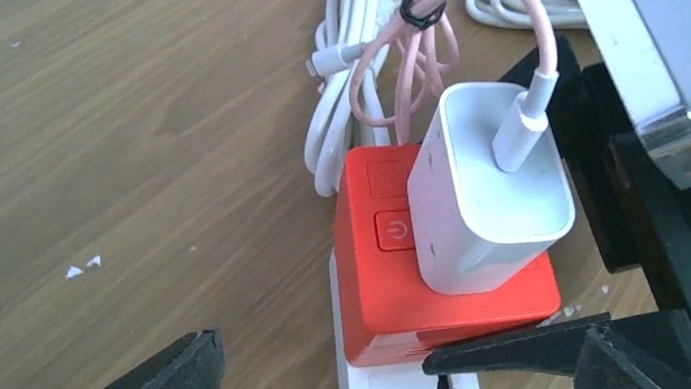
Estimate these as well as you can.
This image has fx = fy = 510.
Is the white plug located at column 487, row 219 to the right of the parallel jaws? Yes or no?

yes

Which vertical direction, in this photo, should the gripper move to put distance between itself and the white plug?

down

